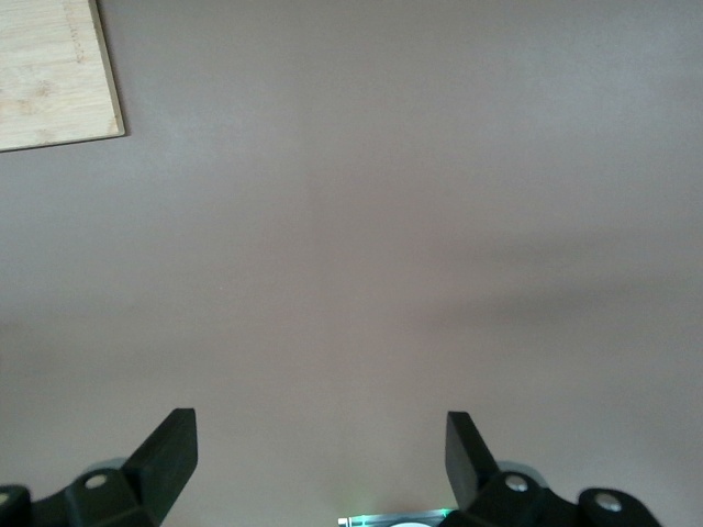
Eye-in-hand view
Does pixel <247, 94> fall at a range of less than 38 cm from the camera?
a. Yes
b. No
b. No

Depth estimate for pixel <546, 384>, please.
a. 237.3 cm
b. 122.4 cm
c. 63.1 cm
c. 63.1 cm

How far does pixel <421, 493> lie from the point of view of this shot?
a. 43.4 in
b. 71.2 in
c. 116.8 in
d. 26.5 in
d. 26.5 in

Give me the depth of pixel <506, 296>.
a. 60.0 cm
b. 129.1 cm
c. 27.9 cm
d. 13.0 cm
a. 60.0 cm

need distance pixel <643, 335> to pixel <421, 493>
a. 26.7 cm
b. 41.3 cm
b. 41.3 cm

